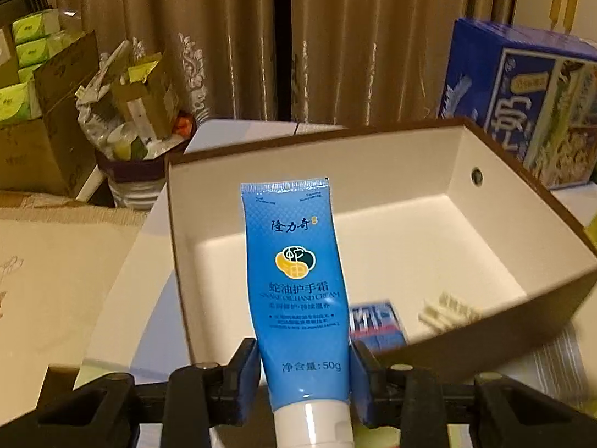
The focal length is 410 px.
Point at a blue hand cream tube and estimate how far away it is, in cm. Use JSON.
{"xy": [299, 308], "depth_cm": 15.5}
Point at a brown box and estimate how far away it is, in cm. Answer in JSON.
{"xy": [149, 102], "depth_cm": 94.8}
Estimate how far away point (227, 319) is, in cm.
38.1
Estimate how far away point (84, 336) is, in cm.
66.8
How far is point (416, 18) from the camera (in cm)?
127.4
